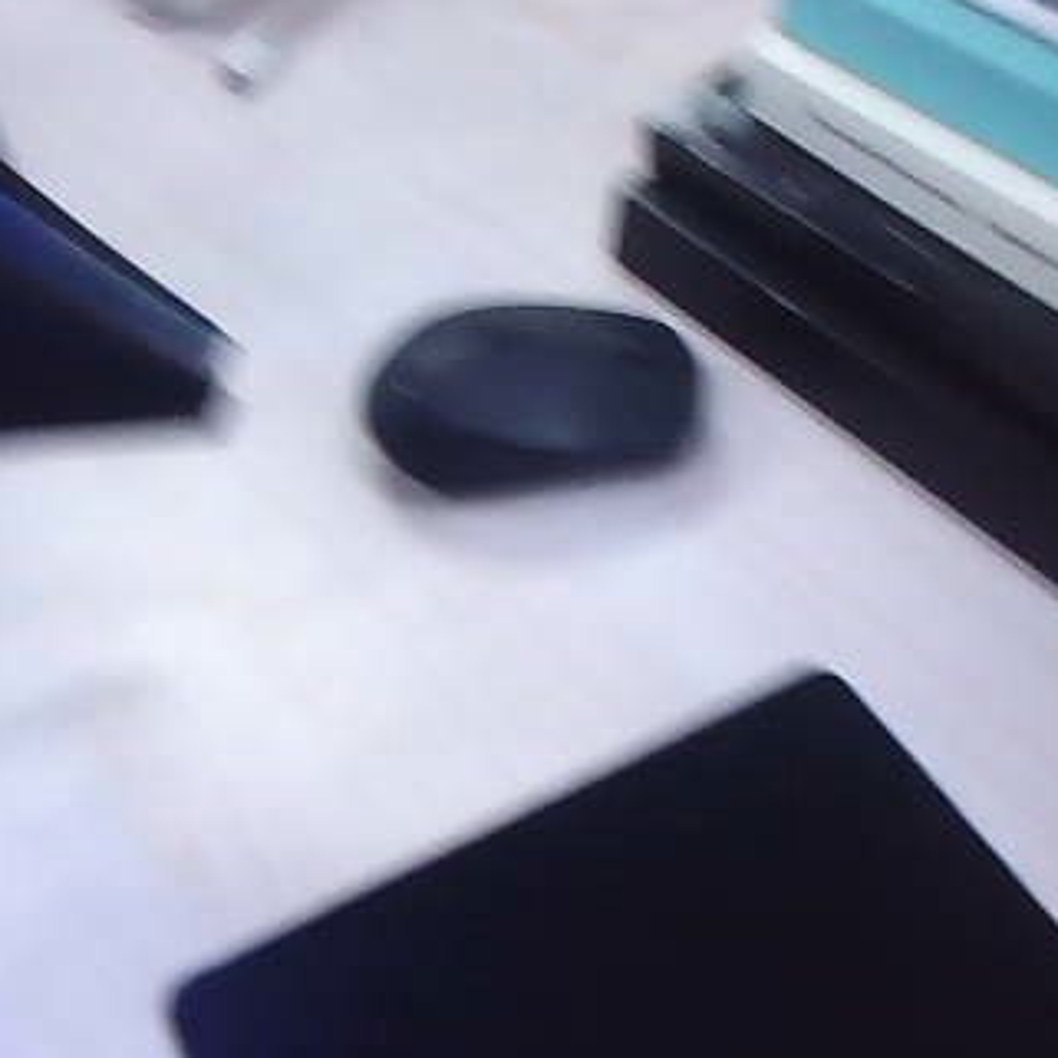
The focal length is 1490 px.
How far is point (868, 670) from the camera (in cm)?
37.7
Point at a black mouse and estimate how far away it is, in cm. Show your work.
Location: (499, 397)
Endpoints: (367, 400), (697, 400)
Size in the image = 697 - 367 = 330 px
True size ≈ 9.2 cm
Distance from the camera = focal length * true size / size in the image = 1490 * 9.2 / 330 = 41.5 cm
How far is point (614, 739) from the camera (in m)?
0.368
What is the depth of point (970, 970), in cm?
32.3
